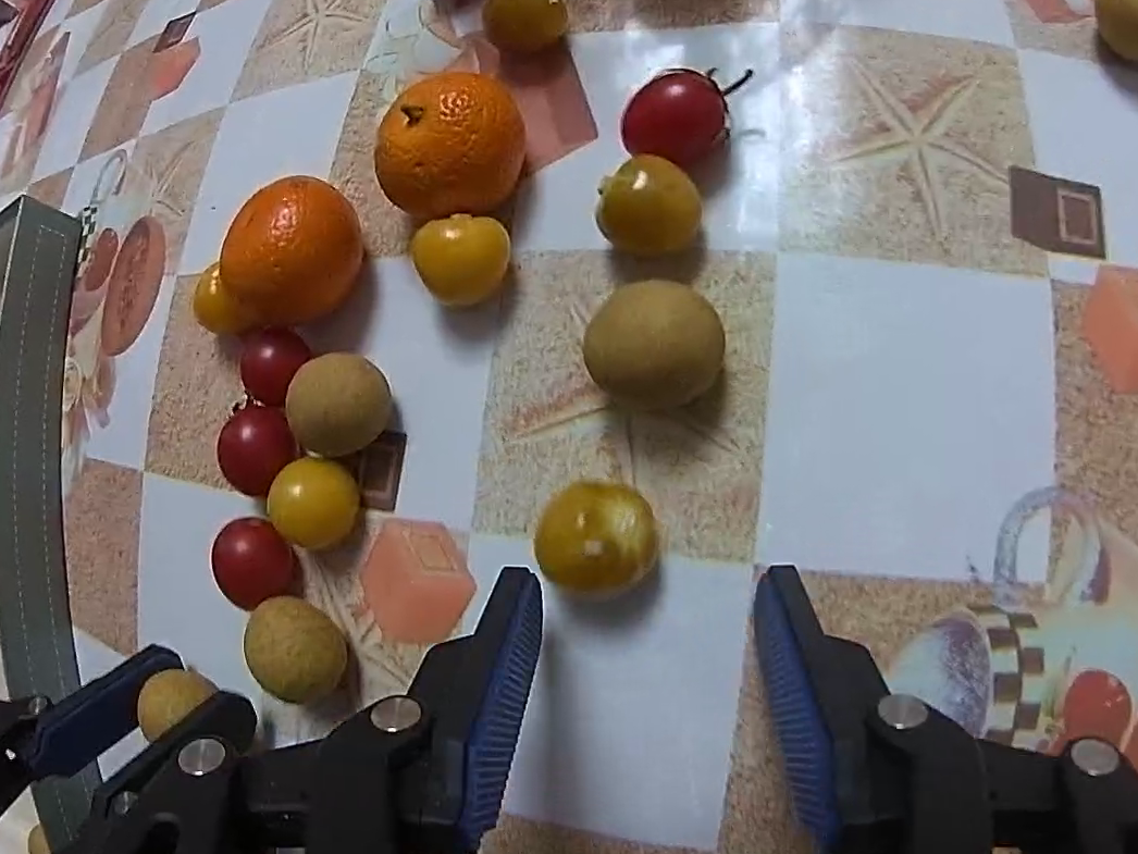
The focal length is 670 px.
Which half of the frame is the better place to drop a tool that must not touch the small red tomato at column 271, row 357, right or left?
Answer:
Right
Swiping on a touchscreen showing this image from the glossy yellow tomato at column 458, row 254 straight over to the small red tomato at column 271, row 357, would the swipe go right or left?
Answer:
Left
